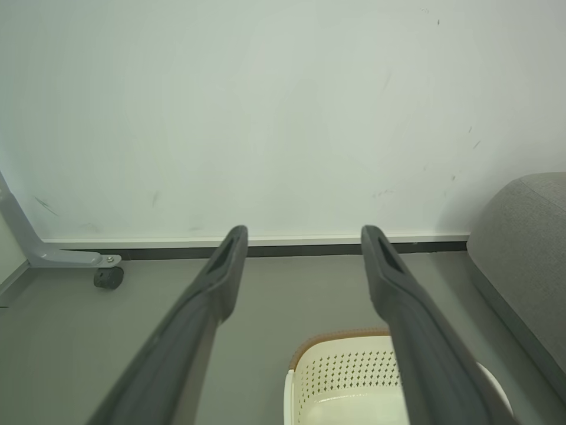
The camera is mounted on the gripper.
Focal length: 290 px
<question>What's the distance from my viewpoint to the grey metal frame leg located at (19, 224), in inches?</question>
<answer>25.0</answer>
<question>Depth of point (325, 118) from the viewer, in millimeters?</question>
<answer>633</answer>
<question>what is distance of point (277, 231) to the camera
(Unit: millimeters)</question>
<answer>779</answer>
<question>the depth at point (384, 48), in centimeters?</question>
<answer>56.8</answer>
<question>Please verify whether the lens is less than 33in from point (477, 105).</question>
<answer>Yes</answer>
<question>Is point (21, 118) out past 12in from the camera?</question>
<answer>Yes</answer>
